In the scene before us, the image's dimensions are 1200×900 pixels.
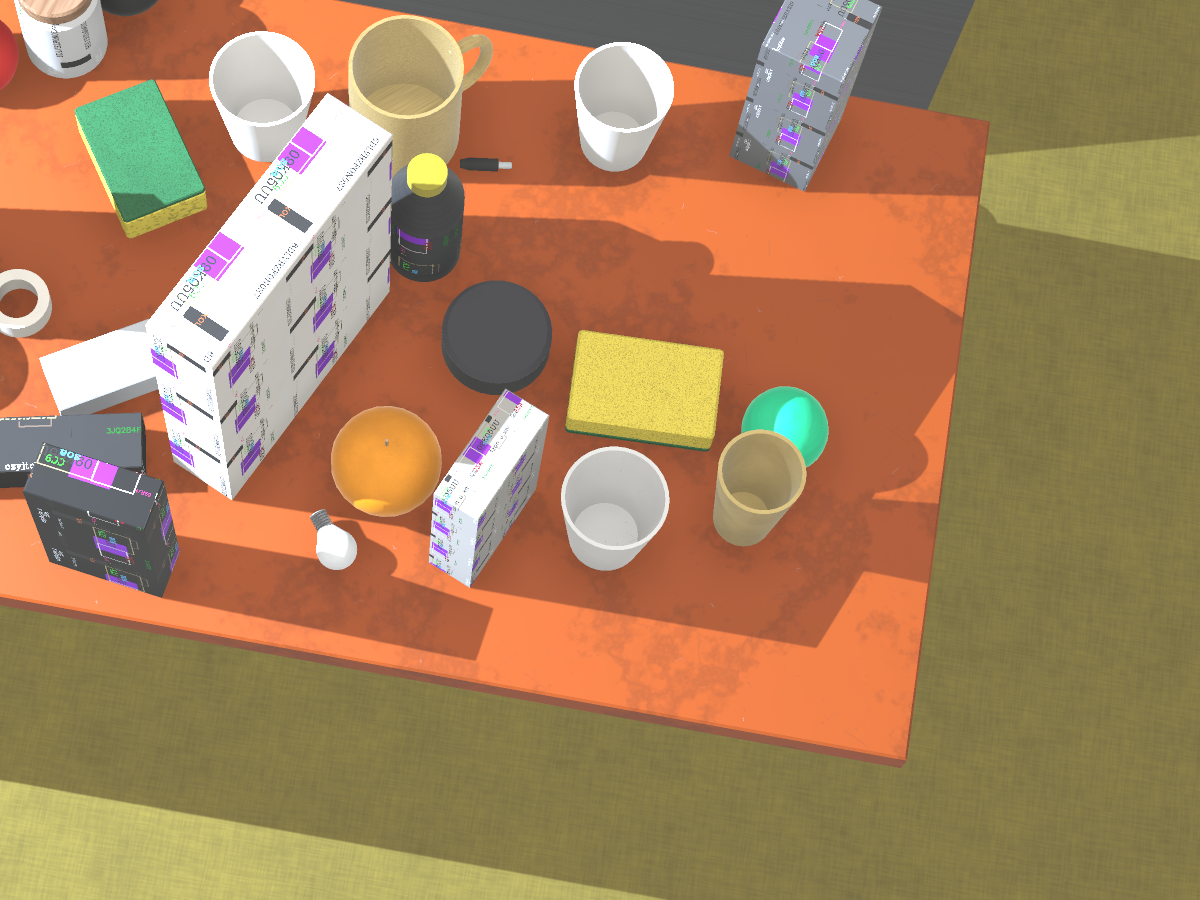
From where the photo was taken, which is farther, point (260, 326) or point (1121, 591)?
point (1121, 591)

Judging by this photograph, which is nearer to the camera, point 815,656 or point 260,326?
point 260,326

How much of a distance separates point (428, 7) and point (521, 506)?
0.830 meters

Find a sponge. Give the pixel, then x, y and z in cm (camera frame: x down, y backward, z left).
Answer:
[644,391], at (-4.5, -211.5, -3.4)

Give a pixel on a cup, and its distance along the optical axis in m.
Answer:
(621, 103), 2.211 m

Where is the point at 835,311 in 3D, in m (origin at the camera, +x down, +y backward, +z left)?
(-0.110, -2.186, -0.187)

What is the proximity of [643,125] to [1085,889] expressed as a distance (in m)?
0.934

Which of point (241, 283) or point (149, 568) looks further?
point (149, 568)

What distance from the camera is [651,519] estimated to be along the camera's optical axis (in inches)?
81.32

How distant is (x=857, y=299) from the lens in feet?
7.188

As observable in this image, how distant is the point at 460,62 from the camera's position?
6.900ft

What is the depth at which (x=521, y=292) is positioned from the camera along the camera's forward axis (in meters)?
2.132

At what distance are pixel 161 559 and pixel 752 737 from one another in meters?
0.462

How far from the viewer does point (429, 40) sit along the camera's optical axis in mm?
2137

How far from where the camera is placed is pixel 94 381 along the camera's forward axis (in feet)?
6.845

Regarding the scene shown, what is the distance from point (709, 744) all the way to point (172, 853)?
52.7 cm

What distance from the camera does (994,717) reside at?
8.931ft

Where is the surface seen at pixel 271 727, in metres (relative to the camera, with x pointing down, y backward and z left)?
(0.268, -2.661, 0.317)

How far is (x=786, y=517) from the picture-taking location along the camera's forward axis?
2127 millimetres
